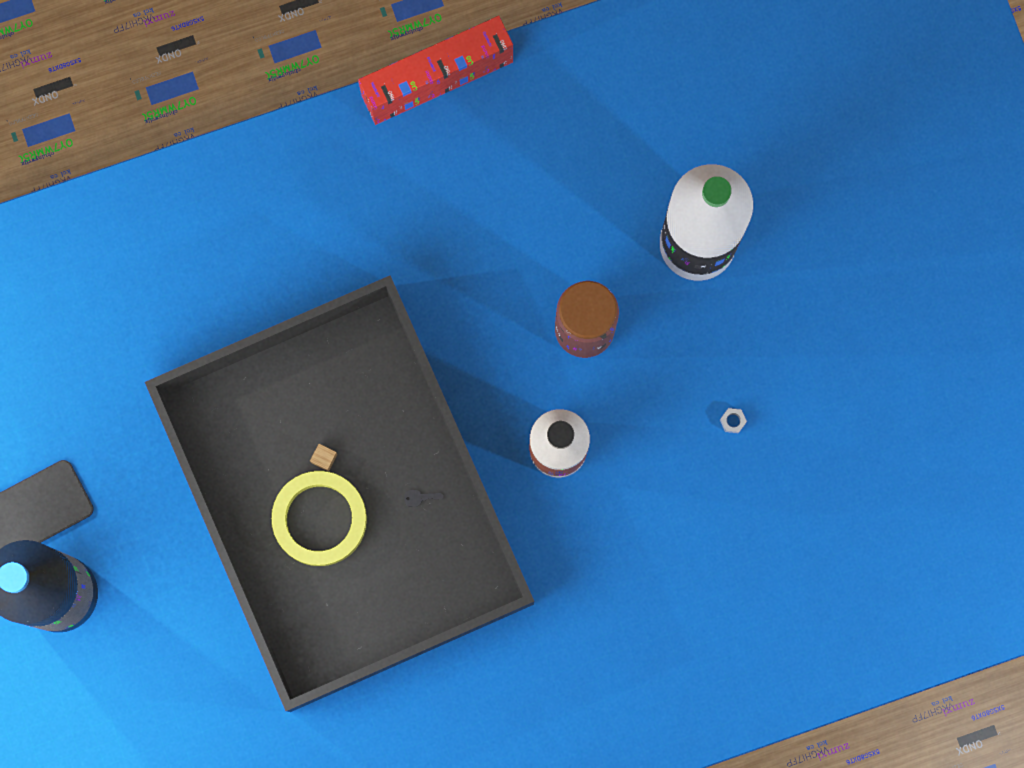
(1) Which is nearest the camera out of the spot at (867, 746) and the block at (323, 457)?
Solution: block at (323, 457)
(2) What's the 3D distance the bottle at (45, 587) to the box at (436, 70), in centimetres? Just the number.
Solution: 74
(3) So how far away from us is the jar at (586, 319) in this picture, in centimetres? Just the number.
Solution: 313
